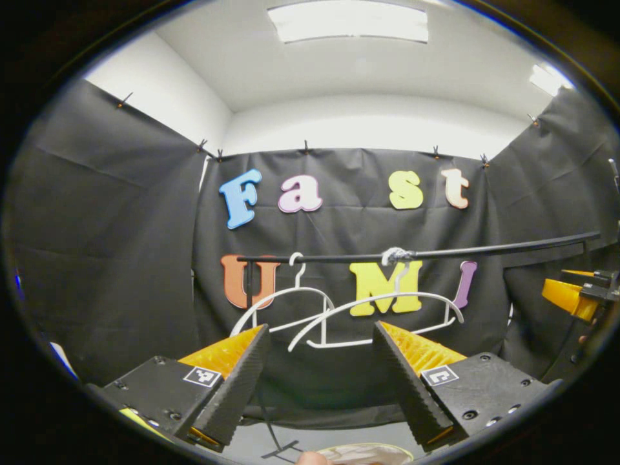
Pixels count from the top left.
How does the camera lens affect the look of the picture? It gives a wide fisheye view, with a rounded image and dark corners.
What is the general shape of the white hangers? They have curved, sloping shoulders with a straight bar across the bottom and a hook on top.
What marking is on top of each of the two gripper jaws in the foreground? Each has a small square black-and-white marker on it.
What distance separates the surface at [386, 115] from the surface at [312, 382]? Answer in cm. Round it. 238 cm
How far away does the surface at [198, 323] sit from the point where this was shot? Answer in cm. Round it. 84 cm
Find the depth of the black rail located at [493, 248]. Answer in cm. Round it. 21 cm
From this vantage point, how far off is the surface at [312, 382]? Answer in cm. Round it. 71 cm
